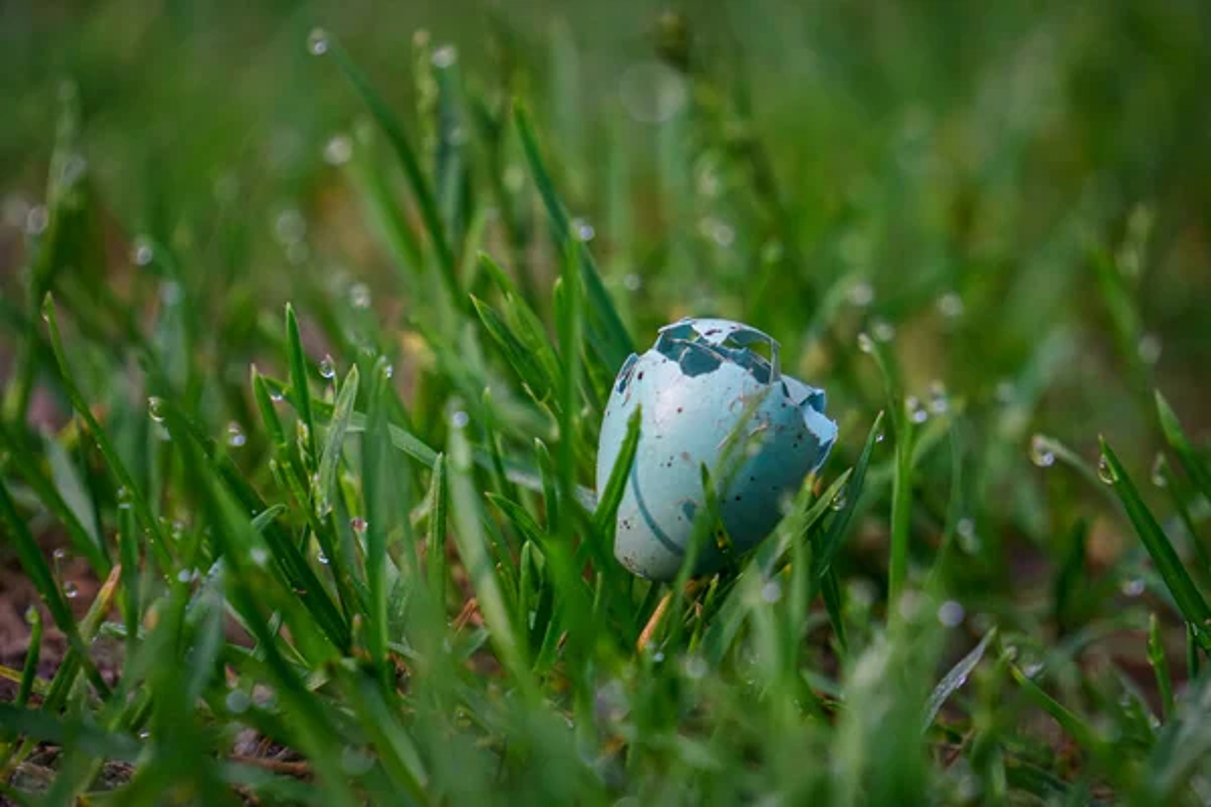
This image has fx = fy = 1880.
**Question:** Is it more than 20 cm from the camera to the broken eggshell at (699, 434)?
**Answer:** No.

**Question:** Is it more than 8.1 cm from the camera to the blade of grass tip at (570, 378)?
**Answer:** Yes.

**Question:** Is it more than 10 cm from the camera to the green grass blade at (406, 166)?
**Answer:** Yes.

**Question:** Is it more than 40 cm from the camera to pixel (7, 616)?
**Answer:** No.

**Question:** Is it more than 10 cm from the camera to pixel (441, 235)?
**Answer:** Yes.

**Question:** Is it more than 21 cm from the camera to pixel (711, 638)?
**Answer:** No.

